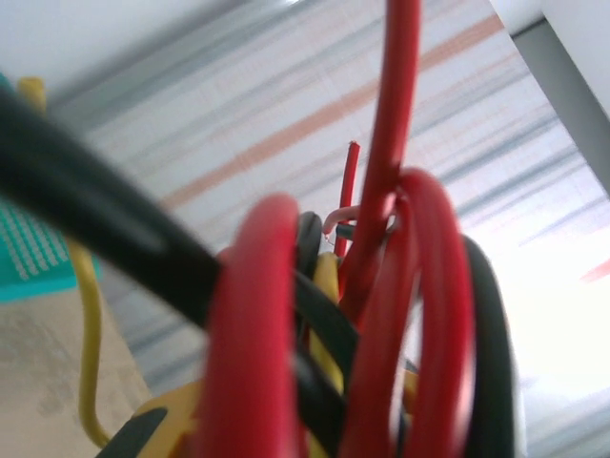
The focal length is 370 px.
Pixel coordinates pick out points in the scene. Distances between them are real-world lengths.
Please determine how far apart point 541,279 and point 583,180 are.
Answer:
about 21.0 centimeters
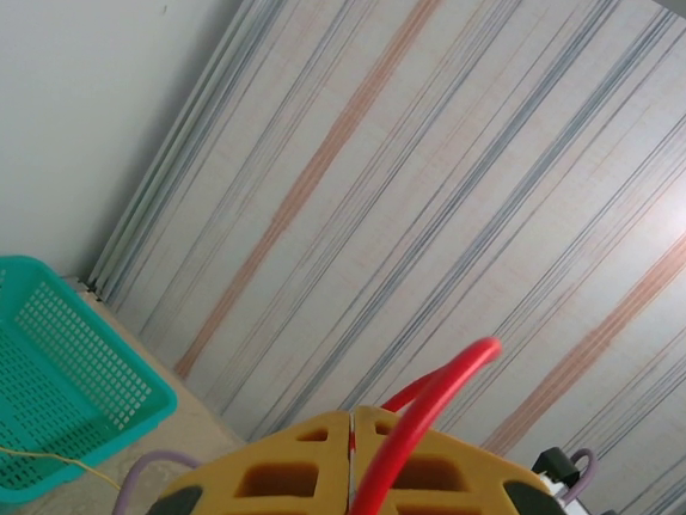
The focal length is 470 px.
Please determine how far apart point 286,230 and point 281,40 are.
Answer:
about 33.3 centimeters
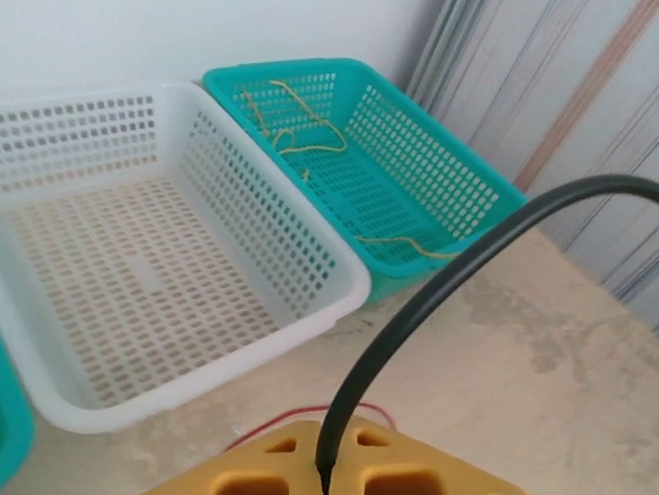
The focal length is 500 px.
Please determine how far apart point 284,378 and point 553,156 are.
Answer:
about 56.5 centimeters
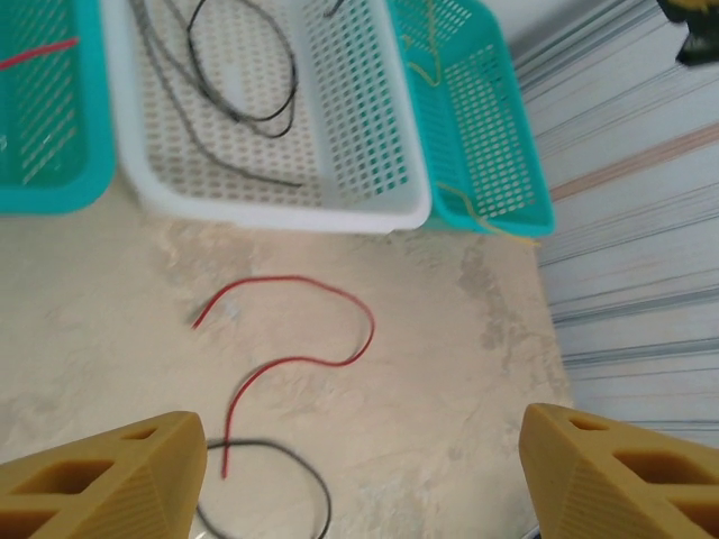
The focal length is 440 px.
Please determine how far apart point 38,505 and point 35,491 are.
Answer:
about 0.9 centimeters
